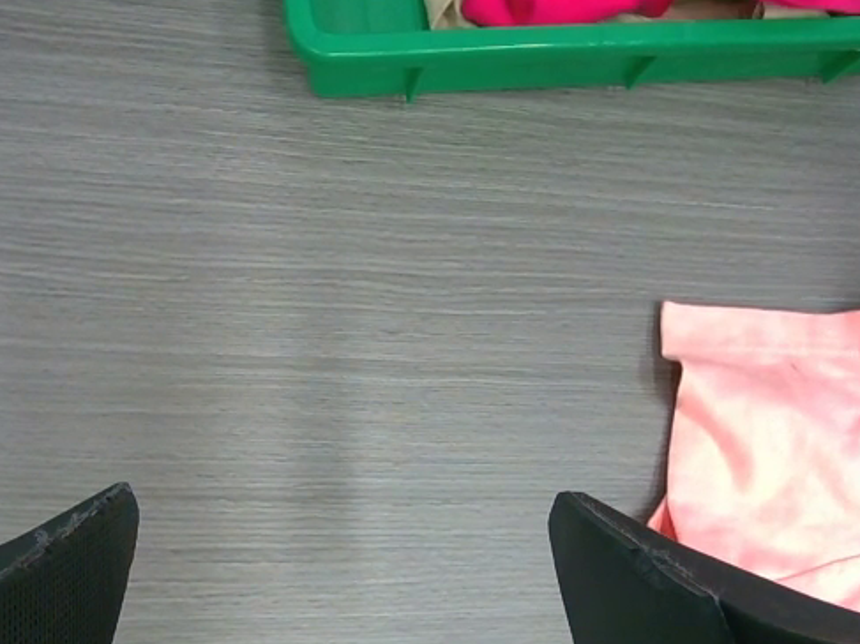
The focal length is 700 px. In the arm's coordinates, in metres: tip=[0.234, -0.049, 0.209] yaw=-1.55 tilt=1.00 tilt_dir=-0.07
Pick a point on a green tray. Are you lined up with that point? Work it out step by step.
Green tray: pixel (366, 43)
Where the gripper would land if lowered straight down: (298, 502)
Error right in the image: about 0.024 m
Error up in the image: about 0.200 m
Image right, in the arm's axes = (cos(yaw), sin(yaw)) = (cos(-1.55), sin(-1.55)) = (0.021, -1.000)
Image up, in the arm's axes = (-sin(yaw), cos(yaw)) = (1.000, 0.021)
Move = error right * image right + error up * image up = 0.024 * (0.021, -1.000) + 0.200 * (1.000, 0.021) = (0.201, -0.020) m
Target = tip + move = (0.234, -0.049) + (0.201, -0.020) = (0.435, -0.069) m
Distance to move = sqrt(0.201^2 + (-0.020)^2) = 0.202 m
Lined up (within 0.02 m)? 0.202 >= 0.02, so no
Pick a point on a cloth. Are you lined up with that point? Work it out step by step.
Cloth: pixel (797, 477)
Where the gripper would land if lowered straight down: (298, 502)
Error right in the image: about 0.264 m
Error up in the image: about 0.013 m
Image right, in the arm's axes = (cos(yaw), sin(yaw)) = (cos(-1.55), sin(-1.55)) = (0.021, -1.000)
Image up, in the arm's axes = (-sin(yaw), cos(yaw)) = (1.000, 0.021)
Move = error right * image right + error up * image up = 0.264 * (0.021, -1.000) + 0.013 * (1.000, 0.021) = (0.019, -0.264) m
Target = tip + move = (0.234, -0.049) + (0.019, -0.264) = (0.253, -0.313) m
Distance to move = sqrt(0.019^2 + (-0.264)^2) = 0.265 m
Lined up (within 0.02 m)? 0.265 >= 0.02, so no
